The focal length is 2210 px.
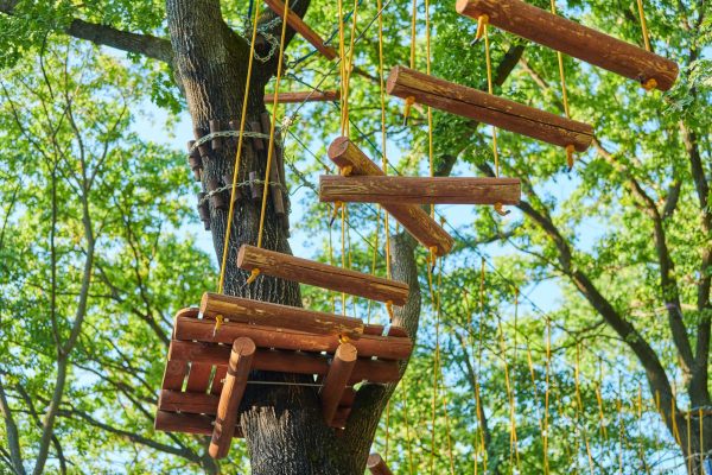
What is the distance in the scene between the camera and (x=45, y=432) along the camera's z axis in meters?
14.1

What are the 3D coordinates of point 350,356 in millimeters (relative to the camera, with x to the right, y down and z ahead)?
(-18, 394, 7305)

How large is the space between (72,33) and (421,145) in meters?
4.03

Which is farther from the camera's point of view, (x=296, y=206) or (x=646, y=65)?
(x=296, y=206)

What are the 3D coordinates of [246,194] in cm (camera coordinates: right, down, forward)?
(-43, -17, 875)

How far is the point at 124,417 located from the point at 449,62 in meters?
9.01

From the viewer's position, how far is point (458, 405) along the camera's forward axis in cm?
1873

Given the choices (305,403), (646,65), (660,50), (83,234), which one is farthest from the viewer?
(83,234)

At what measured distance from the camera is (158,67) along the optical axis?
17953 mm

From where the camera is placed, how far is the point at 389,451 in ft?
66.3

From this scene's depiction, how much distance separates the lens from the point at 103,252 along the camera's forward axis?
20984mm

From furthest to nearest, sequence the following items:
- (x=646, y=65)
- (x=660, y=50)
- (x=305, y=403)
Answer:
(x=660, y=50)
(x=305, y=403)
(x=646, y=65)

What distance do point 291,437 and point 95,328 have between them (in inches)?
528

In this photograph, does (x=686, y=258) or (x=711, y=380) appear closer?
(x=686, y=258)

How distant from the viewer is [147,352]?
21.1 metres

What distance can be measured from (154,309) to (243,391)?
13.6m

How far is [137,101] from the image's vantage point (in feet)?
63.9

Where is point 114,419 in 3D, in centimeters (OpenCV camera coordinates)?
(-231, 174, 2120)

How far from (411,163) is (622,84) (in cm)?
292

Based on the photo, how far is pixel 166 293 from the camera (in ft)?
68.5

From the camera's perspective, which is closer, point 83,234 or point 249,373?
point 249,373

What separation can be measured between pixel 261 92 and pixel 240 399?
8.01 feet

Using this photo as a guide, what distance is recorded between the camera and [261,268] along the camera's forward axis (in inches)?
259
